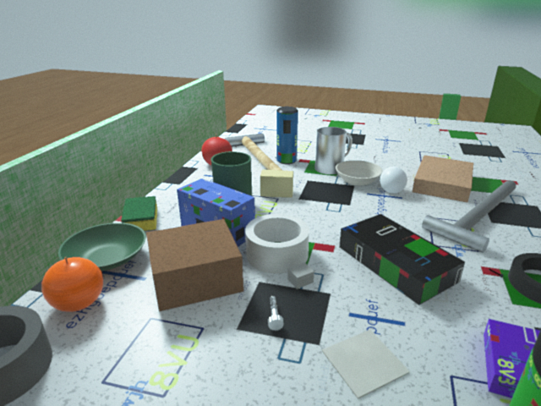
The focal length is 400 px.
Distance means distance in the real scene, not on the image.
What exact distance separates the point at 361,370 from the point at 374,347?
0.130ft

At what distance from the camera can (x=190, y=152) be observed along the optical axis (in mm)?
1340

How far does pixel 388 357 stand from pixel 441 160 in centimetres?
60.8

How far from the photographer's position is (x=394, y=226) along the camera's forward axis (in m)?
0.665

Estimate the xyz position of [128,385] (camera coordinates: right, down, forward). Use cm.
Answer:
(-15.4, 19.9, 45.0)

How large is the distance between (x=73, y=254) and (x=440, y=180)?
70.5 cm

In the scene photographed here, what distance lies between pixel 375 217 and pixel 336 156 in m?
0.278

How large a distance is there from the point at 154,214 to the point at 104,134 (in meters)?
0.303

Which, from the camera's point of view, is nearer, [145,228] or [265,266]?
[265,266]

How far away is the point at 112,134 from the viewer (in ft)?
3.112

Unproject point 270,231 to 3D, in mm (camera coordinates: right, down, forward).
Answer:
(0, 48, 686)

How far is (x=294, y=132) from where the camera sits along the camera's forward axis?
3.185 feet

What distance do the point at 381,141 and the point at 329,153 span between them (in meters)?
0.304

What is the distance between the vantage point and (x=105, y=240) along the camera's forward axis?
693 millimetres

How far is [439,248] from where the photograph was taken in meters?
0.606

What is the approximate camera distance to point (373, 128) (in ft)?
4.155

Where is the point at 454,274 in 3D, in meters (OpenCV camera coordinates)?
(0.267, 0.103, 0.573)

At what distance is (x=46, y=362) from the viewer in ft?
1.542

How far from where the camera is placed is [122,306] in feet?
1.842
